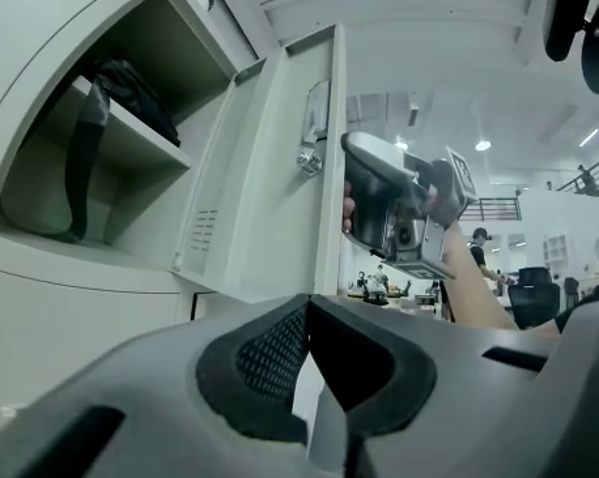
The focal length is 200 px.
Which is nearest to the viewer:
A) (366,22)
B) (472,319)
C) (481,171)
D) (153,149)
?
(472,319)

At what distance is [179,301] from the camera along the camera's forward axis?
28.7 cm

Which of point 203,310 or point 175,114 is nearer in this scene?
point 203,310

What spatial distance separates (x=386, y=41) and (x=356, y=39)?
20.6cm

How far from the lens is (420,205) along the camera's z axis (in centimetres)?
17.3

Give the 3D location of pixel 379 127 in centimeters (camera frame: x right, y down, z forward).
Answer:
(205.5, -277.1, 421.8)

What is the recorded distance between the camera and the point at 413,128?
3973mm

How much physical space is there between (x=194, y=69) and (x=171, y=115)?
0.524ft

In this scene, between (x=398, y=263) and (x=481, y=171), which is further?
(x=481, y=171)

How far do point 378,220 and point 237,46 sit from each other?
1.37 metres

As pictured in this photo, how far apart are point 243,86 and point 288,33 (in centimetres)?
123.0

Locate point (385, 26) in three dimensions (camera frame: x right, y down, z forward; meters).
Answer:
(0.549, -1.314, 0.733)

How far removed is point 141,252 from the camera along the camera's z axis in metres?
0.34

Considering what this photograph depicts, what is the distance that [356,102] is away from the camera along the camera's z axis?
143.14 inches

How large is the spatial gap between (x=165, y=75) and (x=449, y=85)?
67.06 inches

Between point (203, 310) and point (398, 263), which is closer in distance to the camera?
point (398, 263)

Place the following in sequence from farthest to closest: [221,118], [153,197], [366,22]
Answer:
[366,22], [153,197], [221,118]

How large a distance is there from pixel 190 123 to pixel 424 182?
47.9cm

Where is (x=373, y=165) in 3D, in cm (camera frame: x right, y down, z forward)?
(6.6, -6.4, 16.0)

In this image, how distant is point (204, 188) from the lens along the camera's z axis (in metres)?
0.30

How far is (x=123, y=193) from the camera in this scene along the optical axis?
0.41 metres

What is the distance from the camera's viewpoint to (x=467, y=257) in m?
0.20

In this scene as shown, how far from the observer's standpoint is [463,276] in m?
0.20
